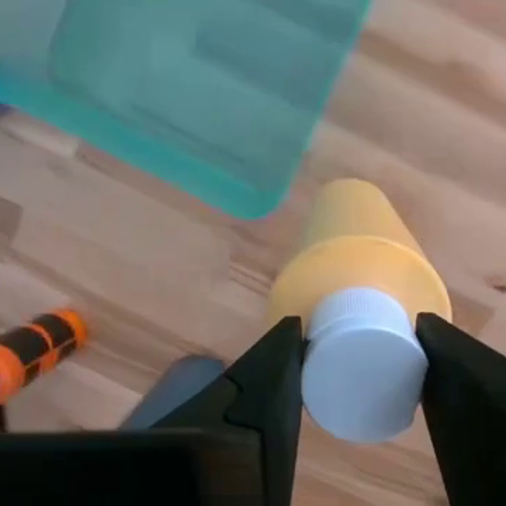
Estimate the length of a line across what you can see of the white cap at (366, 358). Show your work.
Physical size ≈ 3.2 cm
Edges: (355, 442), (375, 290)
Size in pixels = √((375 − 355)² + (442 − 290)²) = 153 px
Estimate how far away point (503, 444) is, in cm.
6.2
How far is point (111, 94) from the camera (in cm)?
28.1
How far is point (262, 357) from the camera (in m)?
0.08
